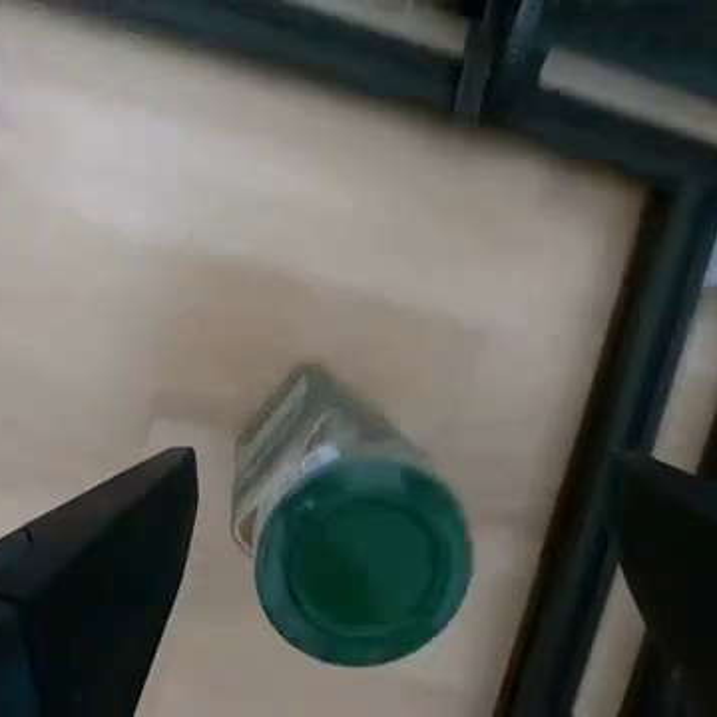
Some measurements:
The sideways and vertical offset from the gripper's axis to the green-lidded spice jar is 1 cm left and 2 cm down.
